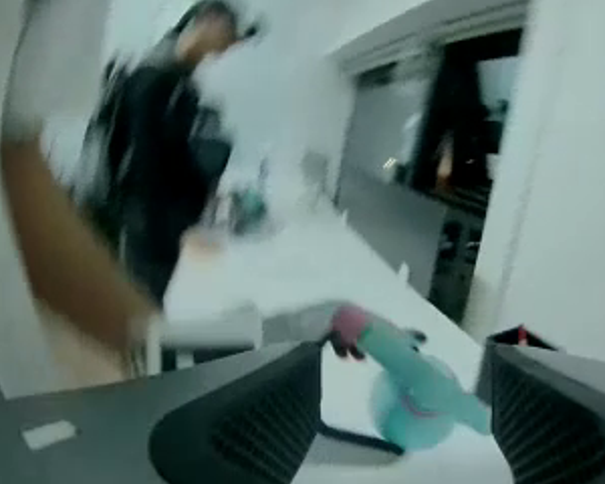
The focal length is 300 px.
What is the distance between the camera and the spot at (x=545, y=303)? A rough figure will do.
Around 0.54 m
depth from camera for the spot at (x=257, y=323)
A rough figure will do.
Around 0.18 m
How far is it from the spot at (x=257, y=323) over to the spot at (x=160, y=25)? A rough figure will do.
Around 2.55 m
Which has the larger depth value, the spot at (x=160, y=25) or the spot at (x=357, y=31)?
The spot at (x=160, y=25)
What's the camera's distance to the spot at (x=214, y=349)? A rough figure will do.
Around 0.16 m
